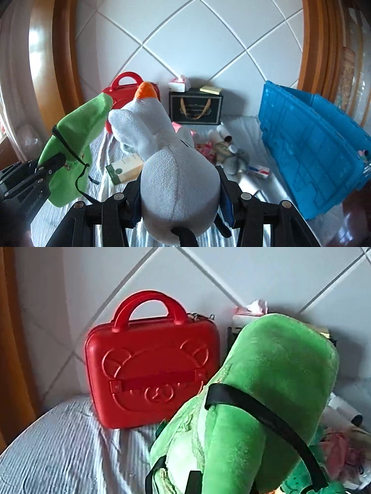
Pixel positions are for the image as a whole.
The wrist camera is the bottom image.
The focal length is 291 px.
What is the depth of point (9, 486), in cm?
47.0
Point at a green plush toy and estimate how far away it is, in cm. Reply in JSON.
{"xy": [258, 417], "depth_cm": 10.9}
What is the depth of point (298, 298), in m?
0.790
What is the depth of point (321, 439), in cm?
53.4
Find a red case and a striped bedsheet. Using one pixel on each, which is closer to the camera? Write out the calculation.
Red case: at (149, 371), depth: about 59.4 cm
Striped bedsheet: at (40, 489), depth: about 47.9 cm
Comparison: 47.9 < 59.4
Answer: striped bedsheet
